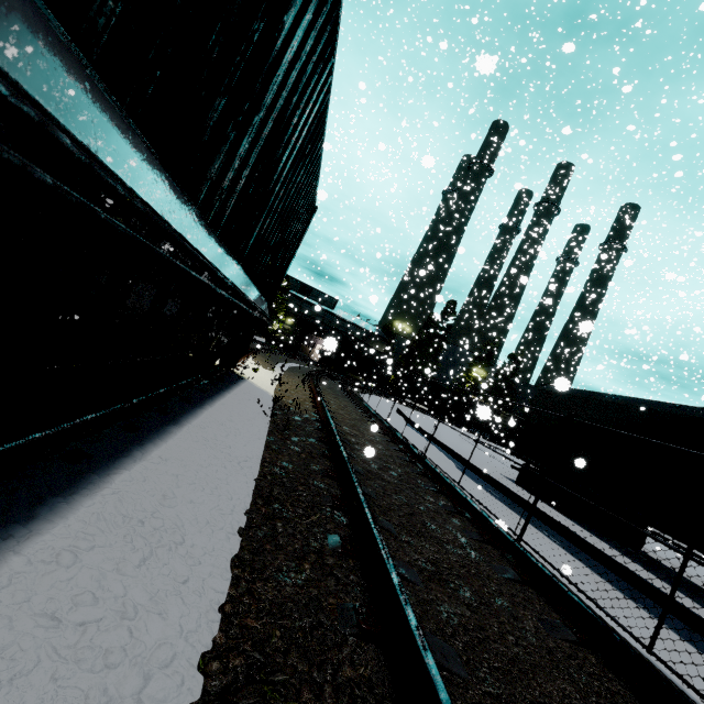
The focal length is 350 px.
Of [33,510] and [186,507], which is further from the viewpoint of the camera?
[186,507]

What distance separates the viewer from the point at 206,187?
7.07 feet

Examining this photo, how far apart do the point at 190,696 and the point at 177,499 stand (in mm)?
1155

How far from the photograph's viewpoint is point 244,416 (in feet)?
16.3

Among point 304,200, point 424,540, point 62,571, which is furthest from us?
point 304,200

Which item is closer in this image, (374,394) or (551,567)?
(551,567)

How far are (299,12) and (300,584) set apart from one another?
3.64m

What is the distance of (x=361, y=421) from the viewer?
9.78 meters

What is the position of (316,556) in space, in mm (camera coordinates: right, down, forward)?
(-240, 1368, 2359)

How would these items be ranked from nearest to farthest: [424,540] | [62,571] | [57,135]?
[57,135]
[62,571]
[424,540]

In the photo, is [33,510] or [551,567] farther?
[551,567]

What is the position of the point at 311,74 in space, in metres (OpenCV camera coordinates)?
(-0.37, -2.54, 3.21)

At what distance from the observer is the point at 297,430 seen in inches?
220

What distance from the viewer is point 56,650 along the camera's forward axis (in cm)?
115

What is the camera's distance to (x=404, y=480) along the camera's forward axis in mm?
5527

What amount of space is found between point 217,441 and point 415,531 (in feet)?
7.27

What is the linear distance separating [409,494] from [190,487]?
3249mm

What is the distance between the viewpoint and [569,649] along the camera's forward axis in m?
2.68

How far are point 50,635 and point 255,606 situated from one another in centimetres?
87

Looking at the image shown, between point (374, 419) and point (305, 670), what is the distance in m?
9.64

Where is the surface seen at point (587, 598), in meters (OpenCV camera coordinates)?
(2.81, 2.95, 4.20)

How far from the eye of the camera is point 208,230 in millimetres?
2332

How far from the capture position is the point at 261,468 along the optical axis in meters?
3.61
